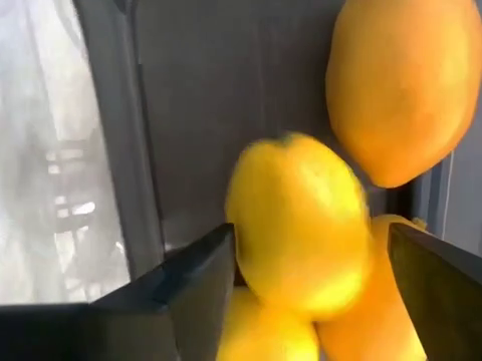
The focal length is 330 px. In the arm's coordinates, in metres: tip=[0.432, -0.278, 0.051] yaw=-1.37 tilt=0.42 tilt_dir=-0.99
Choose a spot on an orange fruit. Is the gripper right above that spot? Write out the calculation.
Orange fruit: pixel (407, 91)
Spot straight below the gripper: (317, 236)
Gap right in the picture ≈ 0.027 m
Gap up in the picture ≈ 0.048 m
Picture right, in the arm's axes = (cos(yaw), sin(yaw)) = (cos(-1.37), sin(-1.37)) = (0.199, -0.980)
Picture up, in the arm's axes = (-sin(yaw), cos(yaw)) = (0.980, 0.199)
Move = gap right · picture right + gap up · picture up = 0.027 · (0.199, -0.980) + 0.048 · (0.980, 0.199) = (0.052, -0.017) m
Goal = tip + move = (0.432, -0.278) + (0.052, -0.017) = (0.484, -0.295) m
Distance to move = √(0.052² + (-0.017)²) = 0.055 m
Lined up (within 0.02 m)? 0.055 ≥ 0.02, so no
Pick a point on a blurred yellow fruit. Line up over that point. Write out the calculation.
Blurred yellow fruit: pixel (296, 226)
Spot straight below the gripper: (317, 236)
Gap right in the picture ≈ -0.010 m
Gap up in the picture ≈ 0.007 m
Picture right, in the arm's axes = (cos(yaw), sin(yaw)) = (cos(-1.37), sin(-1.37)) = (0.199, -0.980)
Picture up, in the arm's axes = (-sin(yaw), cos(yaw)) = (0.980, 0.199)
Move = gap right · picture right + gap up · picture up = -0.010 · (0.199, -0.980) + 0.007 · (0.980, 0.199) = (0.005, 0.011) m
Goal = tip + move = (0.432, -0.278) + (0.005, 0.011) = (0.437, -0.267) m
Distance to move = √(0.005² + 0.011²) = 0.012 m
Lined up already (within 0.02 m)? 0.012 < 0.02, so yes
